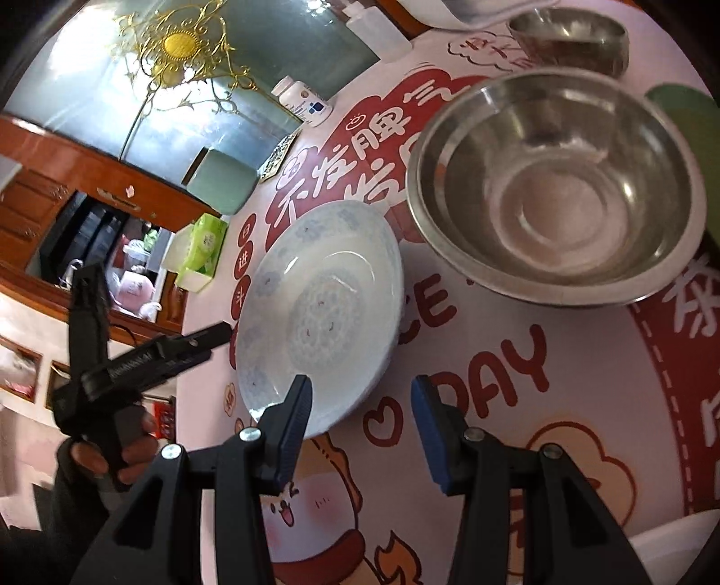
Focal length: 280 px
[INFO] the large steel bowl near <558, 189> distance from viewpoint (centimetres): 12.0
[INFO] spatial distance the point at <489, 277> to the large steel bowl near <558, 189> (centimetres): 9.8
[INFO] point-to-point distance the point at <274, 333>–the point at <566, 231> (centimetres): 23.9
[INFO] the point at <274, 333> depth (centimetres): 24.2
